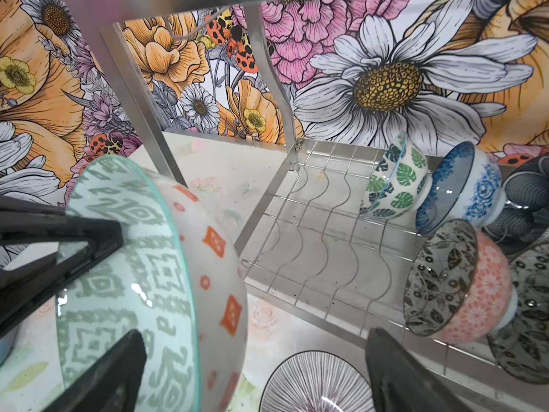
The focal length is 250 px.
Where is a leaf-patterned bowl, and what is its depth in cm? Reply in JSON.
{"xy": [462, 272], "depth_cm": 28.0}
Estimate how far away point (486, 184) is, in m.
0.266
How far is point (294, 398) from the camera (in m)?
0.262
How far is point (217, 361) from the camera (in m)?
0.075
